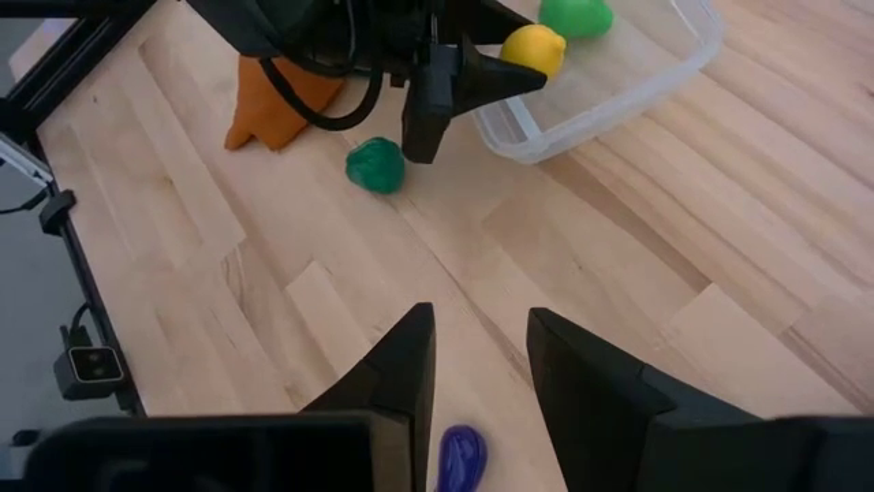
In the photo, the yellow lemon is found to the right of the gripper.
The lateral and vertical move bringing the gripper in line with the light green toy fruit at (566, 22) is 9.5 cm to the right and 10.4 cm up.
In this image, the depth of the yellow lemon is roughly 30.8 cm.
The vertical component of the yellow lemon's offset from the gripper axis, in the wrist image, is 8.0 cm up.
